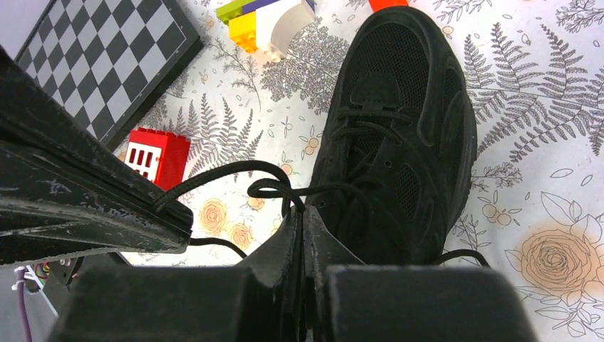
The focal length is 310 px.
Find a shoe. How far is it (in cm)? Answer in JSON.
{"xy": [397, 154], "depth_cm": 17.1}
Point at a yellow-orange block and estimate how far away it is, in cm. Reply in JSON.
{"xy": [242, 25], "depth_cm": 29.5}
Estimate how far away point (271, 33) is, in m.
0.279
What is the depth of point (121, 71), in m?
0.388
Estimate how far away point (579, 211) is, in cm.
19.6
